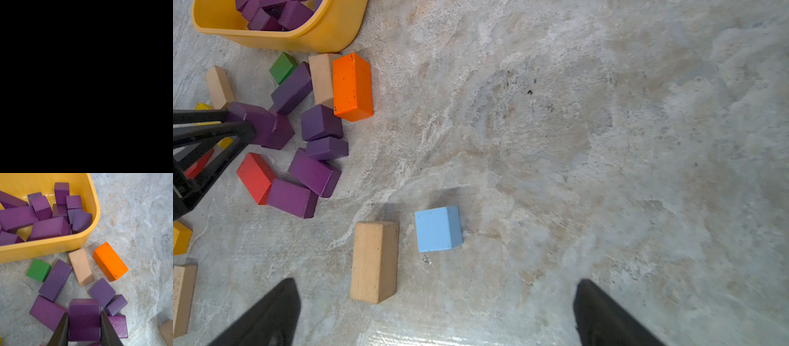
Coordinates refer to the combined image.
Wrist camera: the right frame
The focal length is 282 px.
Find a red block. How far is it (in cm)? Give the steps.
Location: (255, 177)
Endpoints: (246, 186), (270, 169)
Apparent span = √((270 − 246)² + (186 − 169)²) = 29 px
Physical span ≈ 3.7 cm
Depth = focal length × physical span ÷ apparent span = 282 × 3.7 ÷ 29 = 36.0 cm
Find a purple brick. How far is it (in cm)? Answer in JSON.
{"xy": [257, 120], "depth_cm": 33.1}
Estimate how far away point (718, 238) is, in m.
0.203
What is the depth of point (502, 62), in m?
0.289
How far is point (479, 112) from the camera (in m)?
0.287
